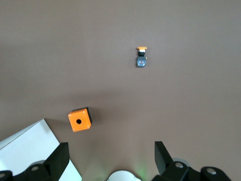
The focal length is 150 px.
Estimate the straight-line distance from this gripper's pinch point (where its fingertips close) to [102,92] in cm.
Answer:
48.4

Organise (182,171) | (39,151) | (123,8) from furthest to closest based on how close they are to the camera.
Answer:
(123,8) → (39,151) → (182,171)

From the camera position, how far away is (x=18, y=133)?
2.051 feet

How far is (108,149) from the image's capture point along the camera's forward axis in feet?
2.262

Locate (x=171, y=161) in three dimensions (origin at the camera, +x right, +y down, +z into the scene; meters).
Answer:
(0.040, 0.056, 0.115)

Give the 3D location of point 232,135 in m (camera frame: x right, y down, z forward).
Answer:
(0.524, 0.211, 0.678)

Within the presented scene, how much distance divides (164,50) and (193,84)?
199mm

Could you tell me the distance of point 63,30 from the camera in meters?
0.593

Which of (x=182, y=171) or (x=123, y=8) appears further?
(x=123, y=8)

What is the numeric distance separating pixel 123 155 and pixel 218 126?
46.9cm

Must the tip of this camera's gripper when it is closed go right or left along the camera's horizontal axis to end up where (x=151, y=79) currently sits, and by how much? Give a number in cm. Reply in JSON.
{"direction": "right", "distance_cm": 14.0}

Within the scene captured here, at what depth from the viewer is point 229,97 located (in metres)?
0.645

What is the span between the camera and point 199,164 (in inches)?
27.77

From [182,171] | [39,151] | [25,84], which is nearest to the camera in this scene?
[182,171]

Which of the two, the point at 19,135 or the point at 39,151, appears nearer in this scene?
the point at 19,135

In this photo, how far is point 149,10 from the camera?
22.81 inches

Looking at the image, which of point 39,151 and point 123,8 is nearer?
point 39,151

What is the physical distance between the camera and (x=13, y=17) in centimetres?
58.3

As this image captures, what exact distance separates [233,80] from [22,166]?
85.7 centimetres

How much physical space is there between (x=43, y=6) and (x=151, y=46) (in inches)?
18.33

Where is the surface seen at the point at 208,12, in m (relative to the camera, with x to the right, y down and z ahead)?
(0.349, -0.315, 0.580)

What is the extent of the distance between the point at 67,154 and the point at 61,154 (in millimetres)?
16

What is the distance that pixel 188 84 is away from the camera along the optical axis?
634 millimetres

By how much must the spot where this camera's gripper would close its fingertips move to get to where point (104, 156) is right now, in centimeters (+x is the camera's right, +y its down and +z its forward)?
(-7.0, 25.5, 53.3)

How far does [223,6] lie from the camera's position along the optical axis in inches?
22.68

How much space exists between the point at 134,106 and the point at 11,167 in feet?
1.518

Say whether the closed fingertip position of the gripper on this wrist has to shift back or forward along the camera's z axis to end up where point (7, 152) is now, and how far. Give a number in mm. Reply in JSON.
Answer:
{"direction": "forward", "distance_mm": 251}
